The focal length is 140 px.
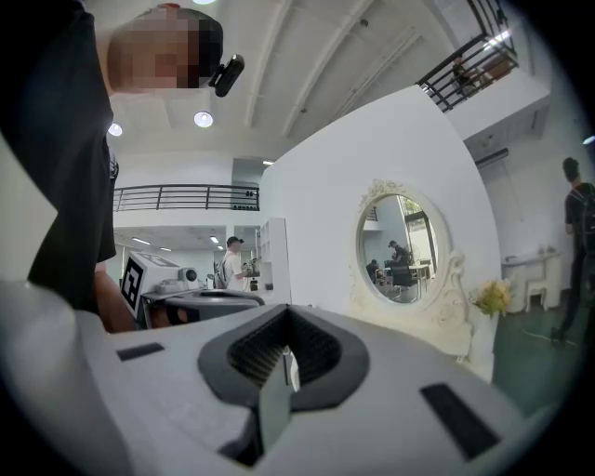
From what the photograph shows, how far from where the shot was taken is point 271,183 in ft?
9.299

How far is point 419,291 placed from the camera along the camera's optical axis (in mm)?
502

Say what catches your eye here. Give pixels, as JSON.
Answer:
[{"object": "mirror", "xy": [402, 250]}]

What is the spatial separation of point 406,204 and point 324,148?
911 mm

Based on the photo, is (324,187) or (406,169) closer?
(406,169)

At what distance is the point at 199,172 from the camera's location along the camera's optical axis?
12.903ft

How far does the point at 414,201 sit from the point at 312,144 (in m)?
1.223

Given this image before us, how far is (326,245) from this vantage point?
1173mm

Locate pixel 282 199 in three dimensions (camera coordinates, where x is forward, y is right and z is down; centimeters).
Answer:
(222.6, -19.9, -61.1)

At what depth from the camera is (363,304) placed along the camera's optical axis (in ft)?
2.513

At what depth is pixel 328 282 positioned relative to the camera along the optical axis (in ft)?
3.764

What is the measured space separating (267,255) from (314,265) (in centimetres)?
101.0

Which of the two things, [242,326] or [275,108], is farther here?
[275,108]

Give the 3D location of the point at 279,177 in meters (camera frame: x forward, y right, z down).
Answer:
(2.369, -0.267, -1.063)

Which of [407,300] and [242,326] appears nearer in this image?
[242,326]

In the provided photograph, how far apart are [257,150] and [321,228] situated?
5148mm

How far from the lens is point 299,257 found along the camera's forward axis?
165.5 cm

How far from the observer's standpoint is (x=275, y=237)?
2054mm
